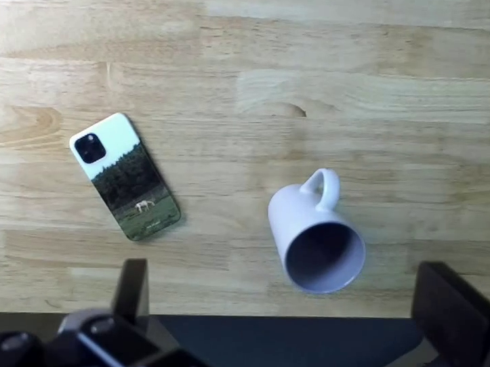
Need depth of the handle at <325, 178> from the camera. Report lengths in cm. 49.9 cm
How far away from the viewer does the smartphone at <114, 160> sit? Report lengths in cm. 57.1 cm
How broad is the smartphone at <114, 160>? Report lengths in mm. 73 mm
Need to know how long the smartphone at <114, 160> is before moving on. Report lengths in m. 0.148 m
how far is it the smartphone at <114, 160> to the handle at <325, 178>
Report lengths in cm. 23.6 cm
